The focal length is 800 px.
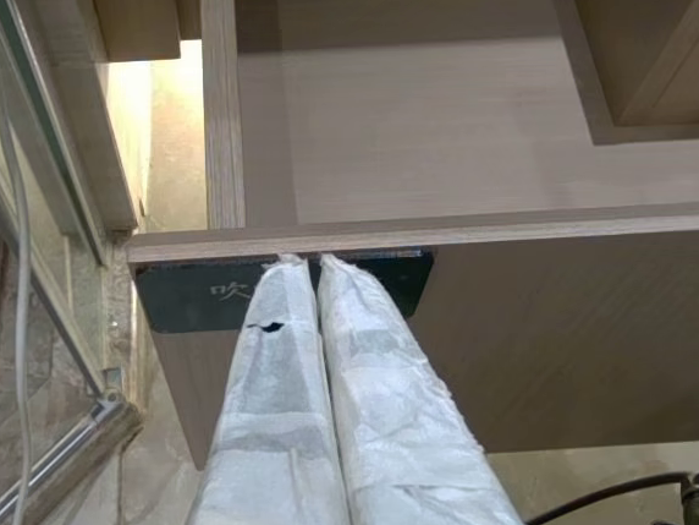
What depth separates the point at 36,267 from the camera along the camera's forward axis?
0.445 metres

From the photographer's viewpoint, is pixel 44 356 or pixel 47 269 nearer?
pixel 47 269

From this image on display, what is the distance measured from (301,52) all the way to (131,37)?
0.420 feet

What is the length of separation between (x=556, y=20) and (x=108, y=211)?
1.217ft

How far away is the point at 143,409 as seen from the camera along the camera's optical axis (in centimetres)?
62.9

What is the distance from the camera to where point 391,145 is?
521 mm

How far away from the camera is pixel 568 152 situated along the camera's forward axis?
20.86 inches

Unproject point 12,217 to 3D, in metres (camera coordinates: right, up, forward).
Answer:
(-0.181, 0.024, 0.404)

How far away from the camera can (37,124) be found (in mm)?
507

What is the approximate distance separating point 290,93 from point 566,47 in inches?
7.54

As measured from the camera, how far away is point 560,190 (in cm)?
51.3

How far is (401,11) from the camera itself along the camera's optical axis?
1.907 ft

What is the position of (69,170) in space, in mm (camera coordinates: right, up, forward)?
(-205, 67, 559)

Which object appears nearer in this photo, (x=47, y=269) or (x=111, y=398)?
(x=47, y=269)

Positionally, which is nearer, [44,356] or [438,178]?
[438,178]

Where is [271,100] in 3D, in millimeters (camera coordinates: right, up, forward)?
(-53, 105, 524)

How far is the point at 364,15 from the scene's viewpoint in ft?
1.893

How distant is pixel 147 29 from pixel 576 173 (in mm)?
311

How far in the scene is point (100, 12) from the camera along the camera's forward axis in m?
0.550

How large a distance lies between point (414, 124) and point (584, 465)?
308 millimetres

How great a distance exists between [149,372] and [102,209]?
5.60 inches
